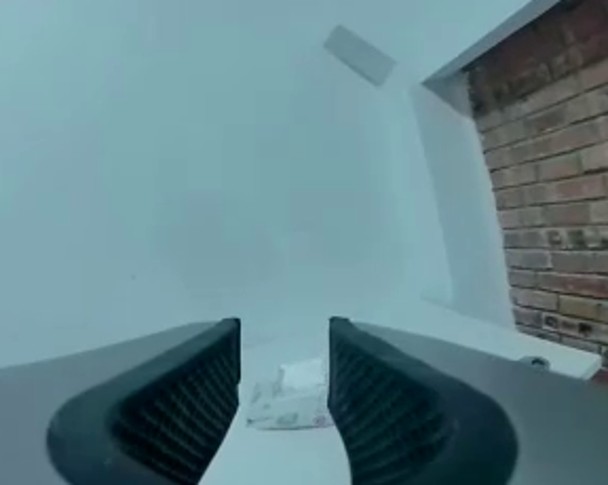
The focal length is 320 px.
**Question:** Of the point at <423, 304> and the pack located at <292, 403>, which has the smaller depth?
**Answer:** the pack located at <292, 403>

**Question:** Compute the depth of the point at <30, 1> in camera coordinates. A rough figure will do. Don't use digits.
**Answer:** twenty-five inches

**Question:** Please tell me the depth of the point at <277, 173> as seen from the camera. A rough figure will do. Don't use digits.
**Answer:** thirty-five inches

